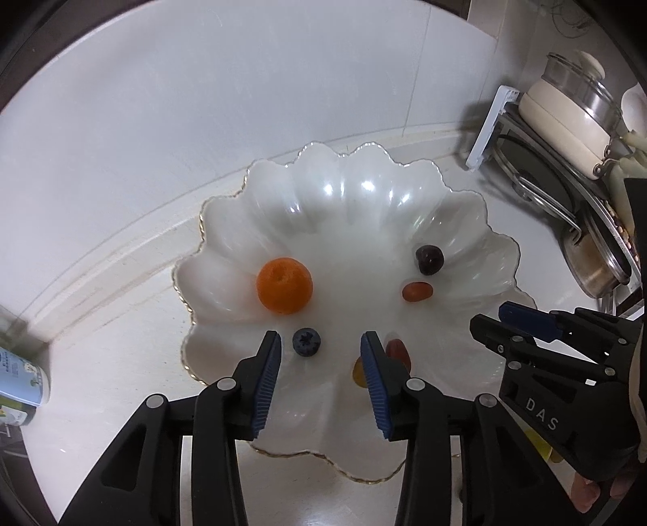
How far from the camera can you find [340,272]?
0.764ft

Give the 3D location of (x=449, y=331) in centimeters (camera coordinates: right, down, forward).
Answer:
(11.5, 5.1, 19.8)

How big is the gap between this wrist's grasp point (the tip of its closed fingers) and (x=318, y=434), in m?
0.065

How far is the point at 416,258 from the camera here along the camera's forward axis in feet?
0.757

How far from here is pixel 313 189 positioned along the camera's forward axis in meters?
0.241

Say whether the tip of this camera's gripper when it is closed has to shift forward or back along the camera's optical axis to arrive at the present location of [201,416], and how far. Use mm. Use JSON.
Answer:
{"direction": "back", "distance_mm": 71}

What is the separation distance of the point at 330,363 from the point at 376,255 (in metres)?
0.114

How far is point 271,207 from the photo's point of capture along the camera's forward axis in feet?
0.746

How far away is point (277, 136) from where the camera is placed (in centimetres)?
21.3

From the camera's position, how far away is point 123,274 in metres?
0.208

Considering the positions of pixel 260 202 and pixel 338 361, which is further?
pixel 260 202

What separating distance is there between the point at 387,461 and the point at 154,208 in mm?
277

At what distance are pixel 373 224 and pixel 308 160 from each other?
3.75 inches

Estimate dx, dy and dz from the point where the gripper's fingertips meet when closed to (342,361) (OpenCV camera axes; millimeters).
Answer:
(17, 35, 60)

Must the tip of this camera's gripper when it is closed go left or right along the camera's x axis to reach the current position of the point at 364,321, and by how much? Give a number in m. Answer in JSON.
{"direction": "right", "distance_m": 0.037}

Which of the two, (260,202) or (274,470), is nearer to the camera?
(274,470)

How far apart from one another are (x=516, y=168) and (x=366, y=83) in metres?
0.343

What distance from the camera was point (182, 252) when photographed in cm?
24.0

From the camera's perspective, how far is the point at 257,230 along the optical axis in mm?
223

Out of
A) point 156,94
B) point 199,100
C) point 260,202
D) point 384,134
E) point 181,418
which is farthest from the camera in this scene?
point 384,134

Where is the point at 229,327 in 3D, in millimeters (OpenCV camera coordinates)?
(-70, 40, 177)

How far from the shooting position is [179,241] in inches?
9.00

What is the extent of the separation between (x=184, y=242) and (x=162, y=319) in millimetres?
83

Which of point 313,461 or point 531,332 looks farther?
point 313,461

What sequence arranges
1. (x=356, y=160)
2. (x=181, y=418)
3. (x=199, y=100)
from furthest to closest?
(x=356, y=160) → (x=199, y=100) → (x=181, y=418)

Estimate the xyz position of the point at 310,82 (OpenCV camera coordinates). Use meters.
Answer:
(-0.010, -0.176, 0.177)

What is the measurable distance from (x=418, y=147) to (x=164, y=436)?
15.67 inches
